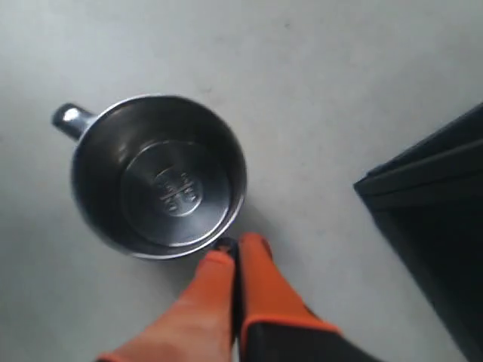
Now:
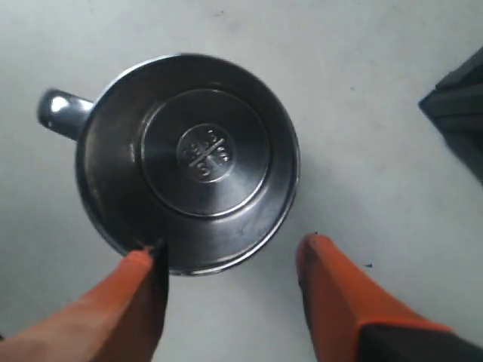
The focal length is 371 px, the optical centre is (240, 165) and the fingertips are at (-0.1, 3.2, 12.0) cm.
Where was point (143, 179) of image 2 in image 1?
[116, 201]
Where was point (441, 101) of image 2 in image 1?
[368, 183]
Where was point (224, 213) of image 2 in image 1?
[184, 244]
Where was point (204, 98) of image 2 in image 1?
[183, 148]
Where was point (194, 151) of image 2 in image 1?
[166, 188]
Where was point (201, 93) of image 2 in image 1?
[182, 143]
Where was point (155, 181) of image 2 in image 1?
[127, 206]
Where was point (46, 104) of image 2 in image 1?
[60, 114]
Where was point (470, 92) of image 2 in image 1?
[387, 173]
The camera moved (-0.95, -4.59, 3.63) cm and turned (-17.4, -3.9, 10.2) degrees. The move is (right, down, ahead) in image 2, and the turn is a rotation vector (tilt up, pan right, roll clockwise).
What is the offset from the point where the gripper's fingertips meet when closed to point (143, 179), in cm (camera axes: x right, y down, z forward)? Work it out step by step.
Same point in image 1: (116, 201)
Lens distortion: small
With the camera's turn undone = (116, 201) rotated by (17.4, 3.9, -10.2) degrees = (141, 107)
Shift in y = 107 - 179 = -72 px
Pixels from centre = 107 - 165 = -58 px
Depth = (focal length × move down - pixels from centre × move ahead) / shift = (371 × (-4.59) - (-58) × 3.63) / (-72) = (-1702.89 - (-210.54)) / (-72) = -1492.35 / (-72) = 20.7 cm
Right of the camera = (x - centre x) × depth / focal length = (143 - 240) × 20.7 / 371 = -5.4 cm
Down from the camera = (y - centre y) × depth / focal length = (179 - 165) × 20.7 / 371 = 0.8 cm
Offset = (right, down, depth) - fingertips = (-5.4, 0.8, 20.7) - (-0.1, 3.2, 12.0) = (-5.3, -2.4, 8.7) cm
If I closed now, would that point be between the fingertips? no
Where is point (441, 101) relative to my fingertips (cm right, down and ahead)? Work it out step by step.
Same point in image 1: (368, 183)
Lens distortion: small
With the camera's turn undone = (368, 183) rotated by (17.4, 3.9, -10.2) degrees = (394, 40)
Shift in y = 40 - 101 = -61 px
Pixels from centre = 40 - 165 = -125 px
Depth = (focal length × move down - pixels from centre × move ahead) / shift = (371 × (-4.59) - (-125) × 3.63) / (-61) = (-1702.89 - (-453.75)) / (-61) = -1249.14 / (-61) = 20.5 cm
Right of the camera = (x - centre x) × depth / focal length = (441 - 240) × 20.5 / 371 = 11.1 cm
Down from the camera = (y - centre y) × depth / focal length = (101 - 165) × 20.5 / 371 = -3.5 cm
Offset = (right, down, depth) - fingertips = (11.1, -3.5, 20.5) - (-0.1, 3.2, 12.0) = (11.2, -6.7, 8.5) cm
If I closed now, would that point be between the fingertips? no
